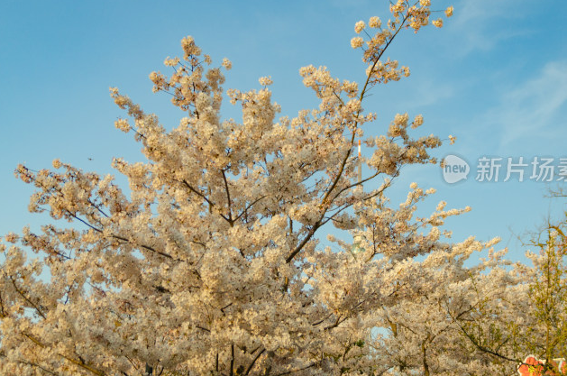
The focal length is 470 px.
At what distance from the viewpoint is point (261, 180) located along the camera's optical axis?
28.7 ft

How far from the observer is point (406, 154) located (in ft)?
27.2

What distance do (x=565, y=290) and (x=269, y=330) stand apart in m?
6.07

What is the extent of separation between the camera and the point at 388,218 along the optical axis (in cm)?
1116

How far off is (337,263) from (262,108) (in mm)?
4297

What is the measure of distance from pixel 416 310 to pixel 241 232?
314 inches

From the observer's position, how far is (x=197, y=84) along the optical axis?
31.9ft

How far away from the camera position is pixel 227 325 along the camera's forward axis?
6.01 meters

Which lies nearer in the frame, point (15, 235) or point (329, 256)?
point (15, 235)

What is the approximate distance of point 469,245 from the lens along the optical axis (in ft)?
59.8

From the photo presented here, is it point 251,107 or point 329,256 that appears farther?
point 329,256

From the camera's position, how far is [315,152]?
8459mm

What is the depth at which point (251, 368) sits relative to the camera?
8218 mm

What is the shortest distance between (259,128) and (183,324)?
3.43m

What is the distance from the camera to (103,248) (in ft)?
26.3

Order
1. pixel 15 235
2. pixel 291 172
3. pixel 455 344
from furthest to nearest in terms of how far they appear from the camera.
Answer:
pixel 455 344, pixel 15 235, pixel 291 172

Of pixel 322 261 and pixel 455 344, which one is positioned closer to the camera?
pixel 322 261

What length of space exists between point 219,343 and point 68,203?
4.15 meters

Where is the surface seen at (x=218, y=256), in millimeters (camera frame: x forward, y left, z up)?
(5700, 774, -815)

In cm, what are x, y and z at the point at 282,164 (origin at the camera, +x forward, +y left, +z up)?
(792, 1, 39)

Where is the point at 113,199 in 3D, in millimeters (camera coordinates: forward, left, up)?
(9828, 3524, -239)

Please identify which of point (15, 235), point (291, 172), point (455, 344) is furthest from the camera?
point (455, 344)

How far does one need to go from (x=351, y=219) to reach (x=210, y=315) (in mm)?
4023
